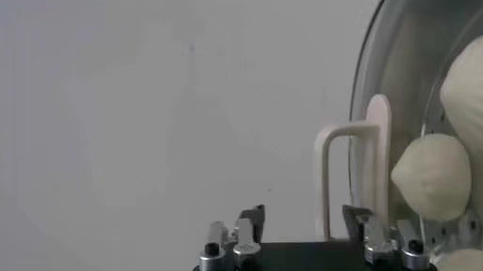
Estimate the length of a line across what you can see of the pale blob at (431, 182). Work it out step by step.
Actual span ~ 7.3 cm
Endpoints: (431, 135), (431, 219)
Span in pixels = 219 - 135 = 84 px
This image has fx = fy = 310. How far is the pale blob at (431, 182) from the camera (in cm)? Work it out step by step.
Depth = focal length * actual span / span in pixels = 310 * 7.3 / 84 = 26.9 cm
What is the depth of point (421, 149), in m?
0.266
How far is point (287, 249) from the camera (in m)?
0.163
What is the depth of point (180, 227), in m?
0.510
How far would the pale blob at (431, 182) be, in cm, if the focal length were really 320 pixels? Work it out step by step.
Depth = focal length * actual span / span in pixels = 320 * 7.3 / 84 = 27.8 cm
